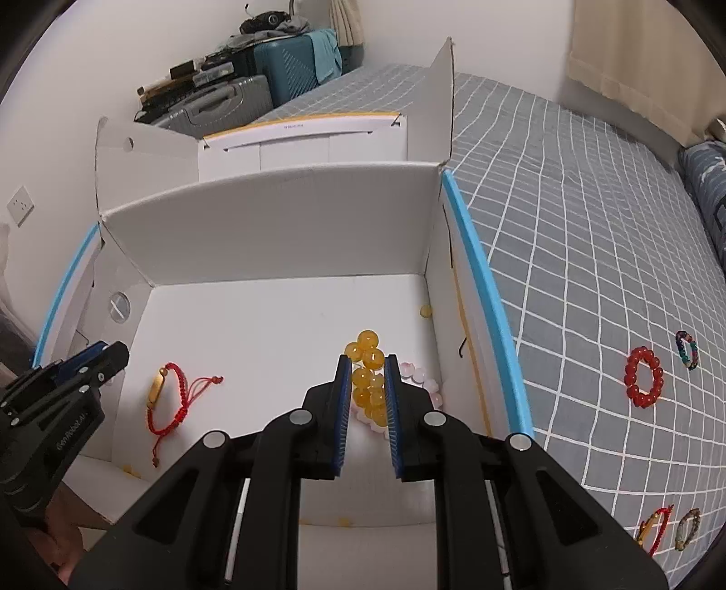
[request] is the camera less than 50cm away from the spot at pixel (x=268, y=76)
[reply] no
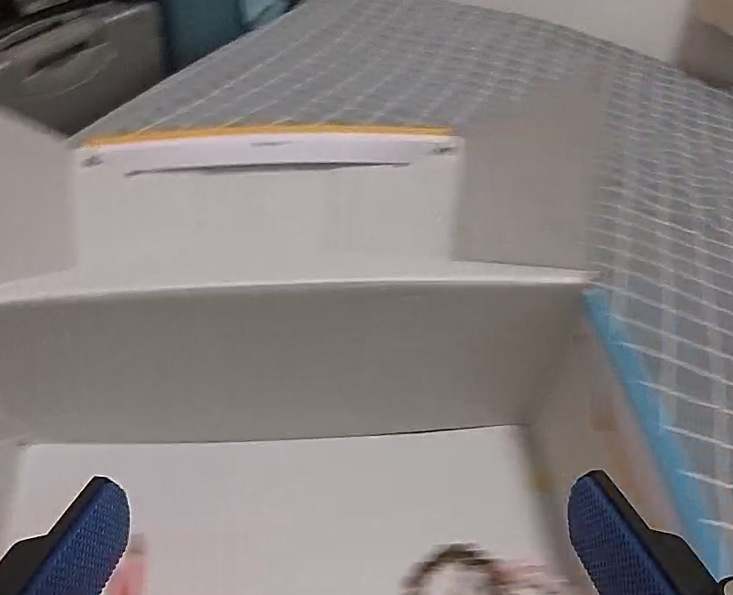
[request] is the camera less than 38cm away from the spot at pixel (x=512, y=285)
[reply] yes
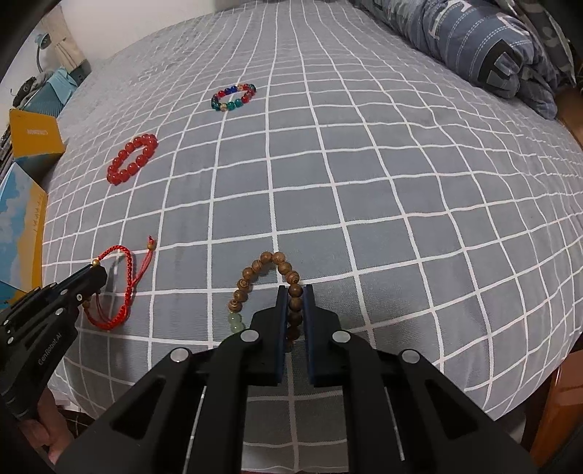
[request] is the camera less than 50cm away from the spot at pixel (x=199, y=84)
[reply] yes
